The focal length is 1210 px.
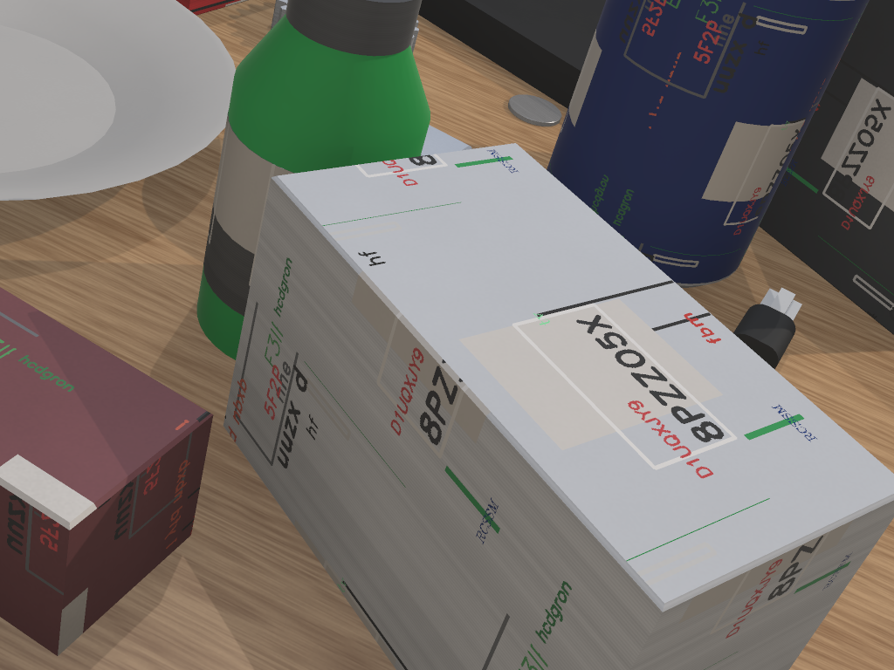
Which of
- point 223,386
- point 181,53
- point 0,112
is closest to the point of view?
point 223,386

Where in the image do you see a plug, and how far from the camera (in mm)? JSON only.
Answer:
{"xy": [770, 325], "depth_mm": 376}

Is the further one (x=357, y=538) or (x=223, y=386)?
(x=223, y=386)

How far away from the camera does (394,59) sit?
0.913ft

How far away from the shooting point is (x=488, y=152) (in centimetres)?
28.4

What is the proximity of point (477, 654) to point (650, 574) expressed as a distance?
0.168 feet

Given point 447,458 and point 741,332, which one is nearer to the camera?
point 447,458

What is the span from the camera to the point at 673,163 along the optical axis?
368mm

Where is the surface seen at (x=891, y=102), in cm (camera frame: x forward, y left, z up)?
(39.7, -14.6, 7.6)

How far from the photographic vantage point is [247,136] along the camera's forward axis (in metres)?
0.283

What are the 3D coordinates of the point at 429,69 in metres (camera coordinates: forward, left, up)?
(0.484, 0.007, 0.107)

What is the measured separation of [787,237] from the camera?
44.0 cm

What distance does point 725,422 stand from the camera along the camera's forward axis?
0.738 ft

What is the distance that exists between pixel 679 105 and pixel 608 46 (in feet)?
0.101

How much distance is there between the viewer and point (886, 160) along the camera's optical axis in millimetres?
402

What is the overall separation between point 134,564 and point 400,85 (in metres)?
0.122

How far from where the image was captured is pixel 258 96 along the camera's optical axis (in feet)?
0.912

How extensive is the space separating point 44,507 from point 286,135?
10.4 centimetres
